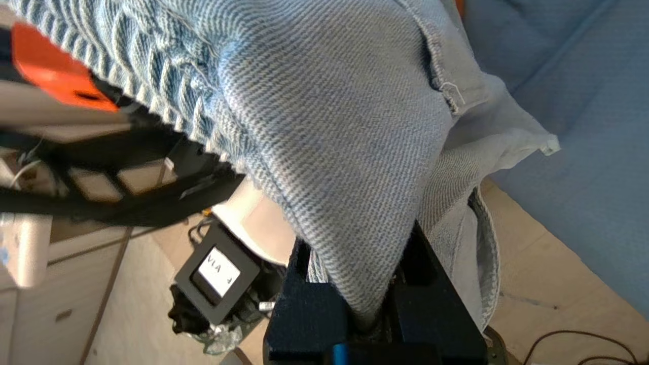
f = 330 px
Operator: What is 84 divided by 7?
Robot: It's 12
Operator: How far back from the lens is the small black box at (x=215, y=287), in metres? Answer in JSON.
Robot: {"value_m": 0.55}
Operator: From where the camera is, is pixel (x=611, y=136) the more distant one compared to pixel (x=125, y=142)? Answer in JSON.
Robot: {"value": true}
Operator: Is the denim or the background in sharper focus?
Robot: The denim
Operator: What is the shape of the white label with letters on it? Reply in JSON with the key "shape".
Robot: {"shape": "rectangular"}
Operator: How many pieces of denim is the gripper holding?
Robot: Just one
